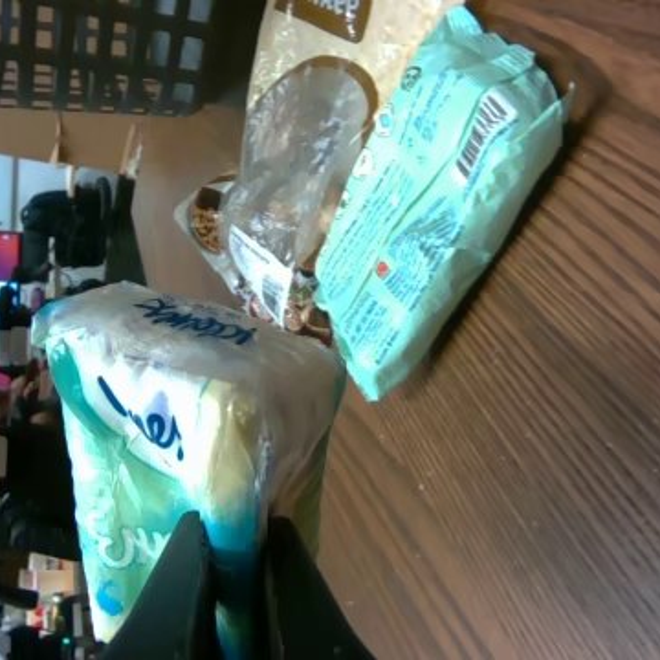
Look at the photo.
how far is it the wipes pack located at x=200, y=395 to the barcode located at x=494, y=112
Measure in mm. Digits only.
140
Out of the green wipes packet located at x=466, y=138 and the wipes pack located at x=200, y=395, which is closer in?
wipes pack
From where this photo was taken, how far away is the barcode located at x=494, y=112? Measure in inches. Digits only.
6.9
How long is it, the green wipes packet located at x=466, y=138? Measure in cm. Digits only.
11.9
